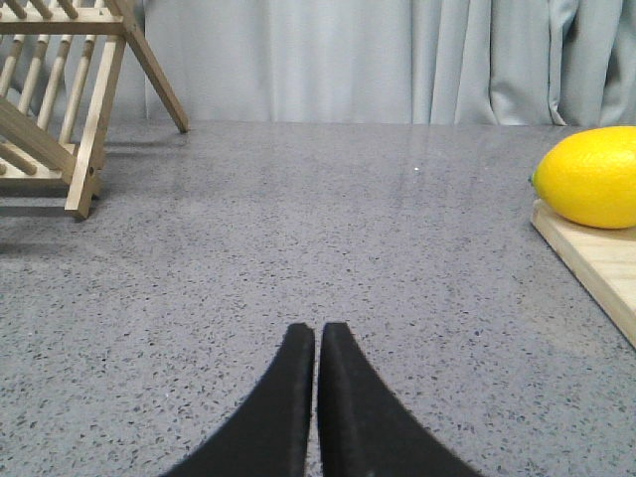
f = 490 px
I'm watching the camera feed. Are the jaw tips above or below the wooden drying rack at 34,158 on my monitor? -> below
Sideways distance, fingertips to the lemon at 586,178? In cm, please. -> right 16.9
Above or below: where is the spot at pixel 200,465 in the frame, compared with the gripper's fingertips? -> below
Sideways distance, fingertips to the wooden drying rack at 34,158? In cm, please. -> left 19.8
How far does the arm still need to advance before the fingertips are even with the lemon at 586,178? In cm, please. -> 19.6
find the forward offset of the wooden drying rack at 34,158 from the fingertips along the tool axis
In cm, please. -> 25.0
